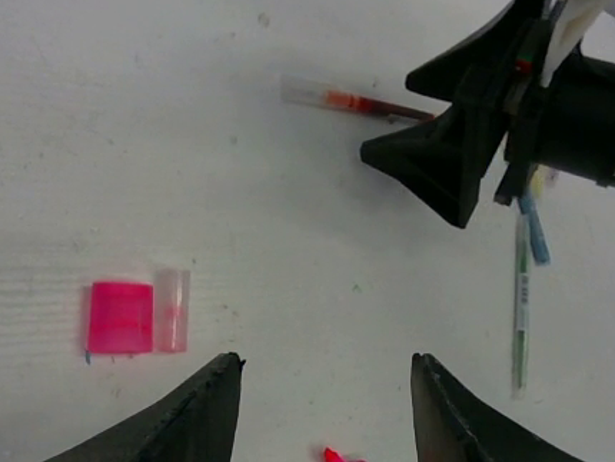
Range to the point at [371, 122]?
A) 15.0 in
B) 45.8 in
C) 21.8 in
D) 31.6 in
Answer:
A)
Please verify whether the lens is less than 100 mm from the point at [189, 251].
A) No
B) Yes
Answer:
A)
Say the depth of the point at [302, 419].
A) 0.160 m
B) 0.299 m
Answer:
B)
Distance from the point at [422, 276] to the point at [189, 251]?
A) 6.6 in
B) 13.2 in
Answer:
A)
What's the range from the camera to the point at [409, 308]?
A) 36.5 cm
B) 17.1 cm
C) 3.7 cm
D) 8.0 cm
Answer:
A)
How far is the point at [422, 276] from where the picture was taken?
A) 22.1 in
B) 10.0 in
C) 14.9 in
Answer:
C)
